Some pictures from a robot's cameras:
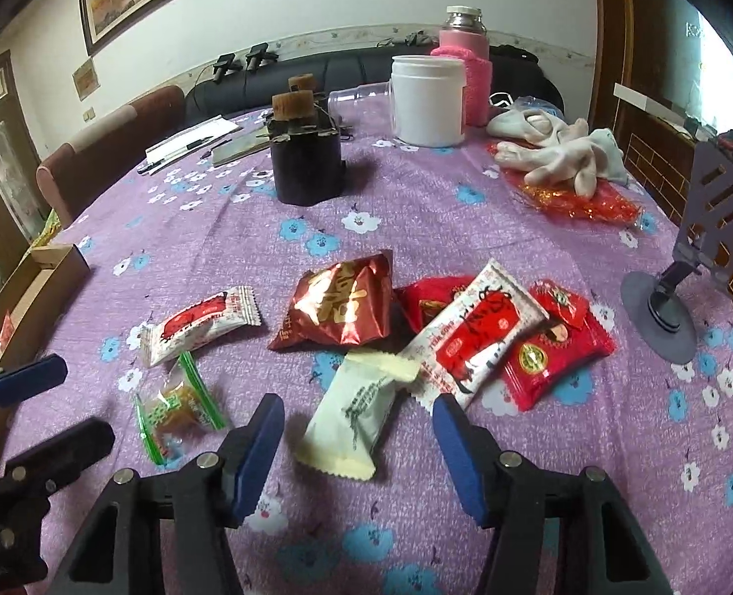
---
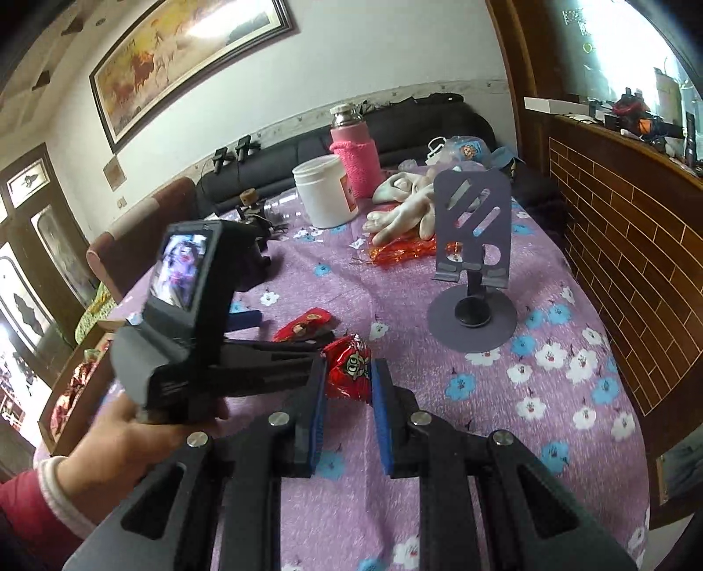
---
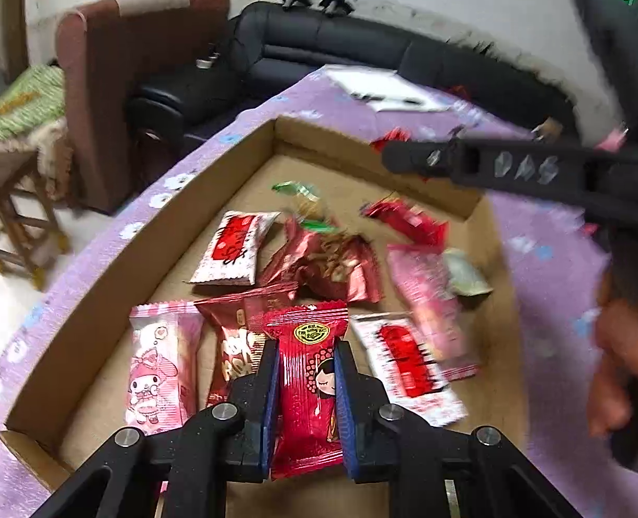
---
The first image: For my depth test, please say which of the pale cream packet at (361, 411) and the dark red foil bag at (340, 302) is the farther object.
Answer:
the dark red foil bag
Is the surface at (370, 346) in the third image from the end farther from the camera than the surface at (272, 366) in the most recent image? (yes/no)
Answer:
yes
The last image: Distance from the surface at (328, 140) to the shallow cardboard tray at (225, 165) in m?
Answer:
0.099 meters
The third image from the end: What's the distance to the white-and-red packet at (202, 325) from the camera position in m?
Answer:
0.145 meters
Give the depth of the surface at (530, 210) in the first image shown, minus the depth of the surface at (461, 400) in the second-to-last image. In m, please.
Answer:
0.035 meters
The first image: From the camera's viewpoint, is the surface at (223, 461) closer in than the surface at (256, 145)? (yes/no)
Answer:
yes
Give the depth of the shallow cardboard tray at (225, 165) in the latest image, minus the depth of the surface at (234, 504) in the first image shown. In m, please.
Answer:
0.157 meters
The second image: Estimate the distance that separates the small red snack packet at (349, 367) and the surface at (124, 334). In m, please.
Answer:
0.155 meters
